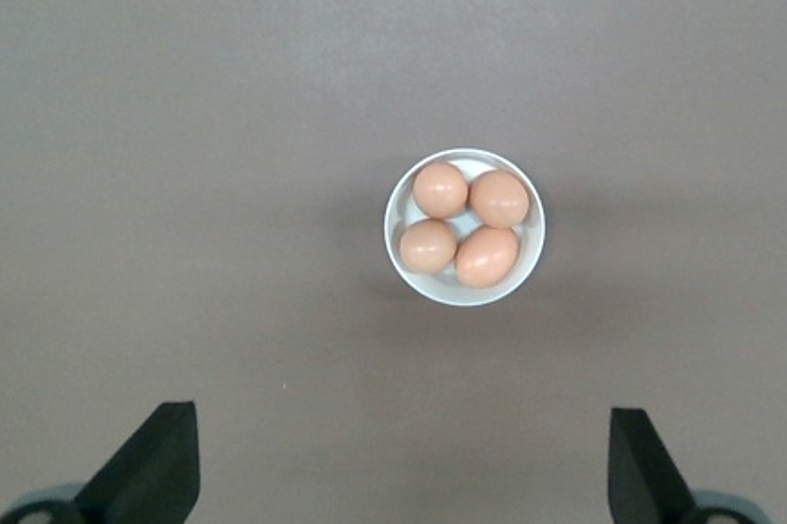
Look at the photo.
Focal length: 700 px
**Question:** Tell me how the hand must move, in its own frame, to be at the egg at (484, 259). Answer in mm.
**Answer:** 35 millimeters to the right, 49 millimeters down, 351 millimeters forward

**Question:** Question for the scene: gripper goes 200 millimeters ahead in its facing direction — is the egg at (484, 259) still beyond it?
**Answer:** Yes

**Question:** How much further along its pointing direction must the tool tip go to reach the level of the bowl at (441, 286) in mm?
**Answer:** Approx. 365 millimeters

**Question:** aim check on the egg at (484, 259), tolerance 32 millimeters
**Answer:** No

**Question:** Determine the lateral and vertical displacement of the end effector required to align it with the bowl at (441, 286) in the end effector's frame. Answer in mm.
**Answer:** 3 millimeters to the right, 74 millimeters down

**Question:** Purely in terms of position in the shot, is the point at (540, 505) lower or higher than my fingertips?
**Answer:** Lower

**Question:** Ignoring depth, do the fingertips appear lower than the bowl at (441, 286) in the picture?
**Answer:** Yes

